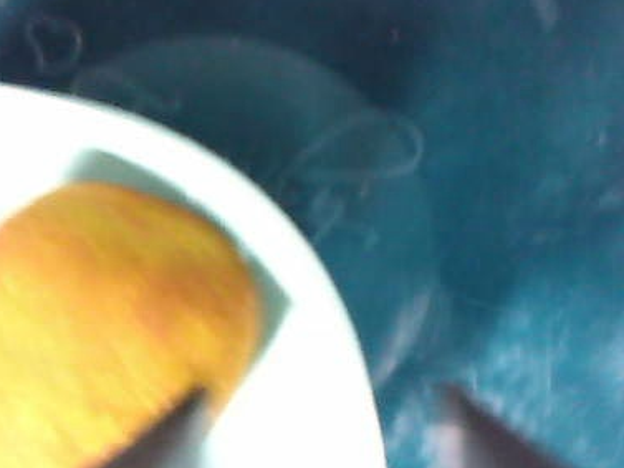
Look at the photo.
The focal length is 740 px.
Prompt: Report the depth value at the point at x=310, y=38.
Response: About 14.3 cm

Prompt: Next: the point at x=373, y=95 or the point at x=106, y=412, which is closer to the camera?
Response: The point at x=106, y=412

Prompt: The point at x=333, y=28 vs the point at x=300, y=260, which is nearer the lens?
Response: The point at x=300, y=260

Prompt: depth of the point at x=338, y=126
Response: About 14.7 cm

